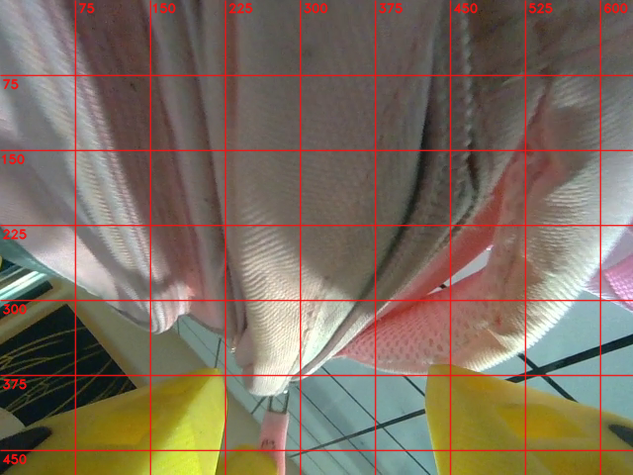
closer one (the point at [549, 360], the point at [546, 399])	The point at [546, 399].
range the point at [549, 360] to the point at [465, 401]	6 inches.
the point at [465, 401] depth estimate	3 inches.
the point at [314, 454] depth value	22 inches.
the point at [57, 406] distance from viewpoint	27 inches.
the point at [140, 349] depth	30 inches.
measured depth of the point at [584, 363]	7 inches.
